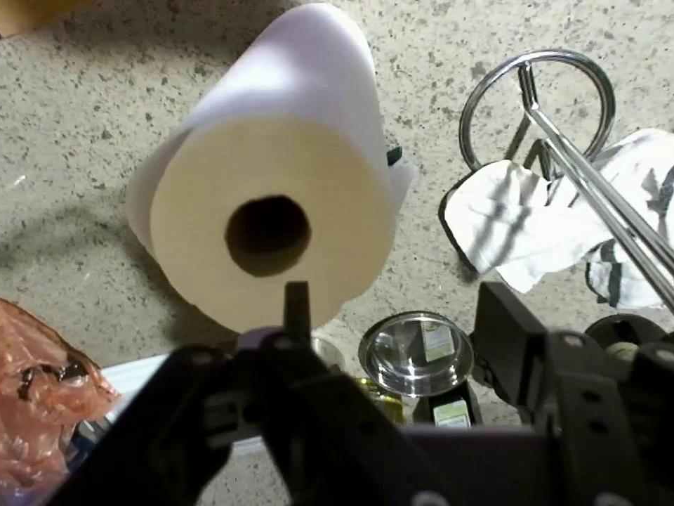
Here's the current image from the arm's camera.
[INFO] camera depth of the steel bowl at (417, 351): 652 mm
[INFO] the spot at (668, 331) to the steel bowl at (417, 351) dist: 283 mm
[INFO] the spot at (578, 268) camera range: 585 mm
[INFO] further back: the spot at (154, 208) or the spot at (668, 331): the spot at (668, 331)
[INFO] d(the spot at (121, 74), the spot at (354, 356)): 424 mm
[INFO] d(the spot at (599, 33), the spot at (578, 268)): 244 mm
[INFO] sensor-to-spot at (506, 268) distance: 572 mm
